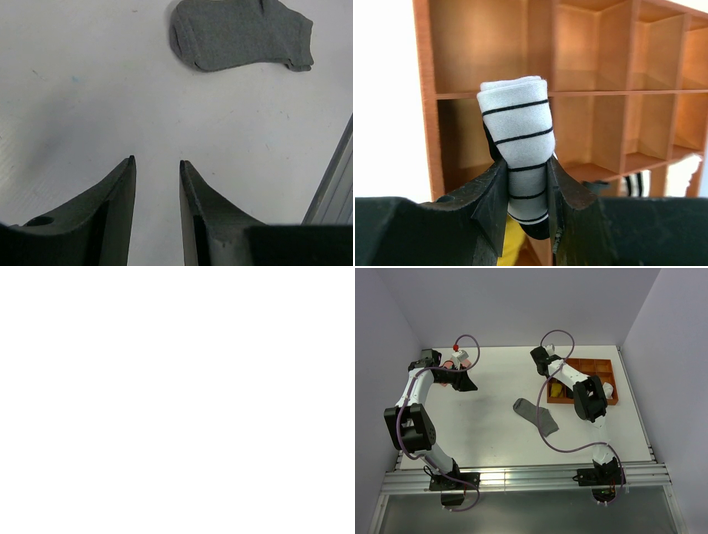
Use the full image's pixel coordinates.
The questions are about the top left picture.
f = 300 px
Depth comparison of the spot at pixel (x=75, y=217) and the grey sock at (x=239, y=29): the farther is the grey sock at (x=239, y=29).
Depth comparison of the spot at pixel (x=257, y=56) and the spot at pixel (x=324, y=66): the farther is the spot at pixel (x=324, y=66).
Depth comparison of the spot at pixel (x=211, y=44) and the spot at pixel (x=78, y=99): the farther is the spot at pixel (x=211, y=44).
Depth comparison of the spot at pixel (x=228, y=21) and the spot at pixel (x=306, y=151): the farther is the spot at pixel (x=306, y=151).
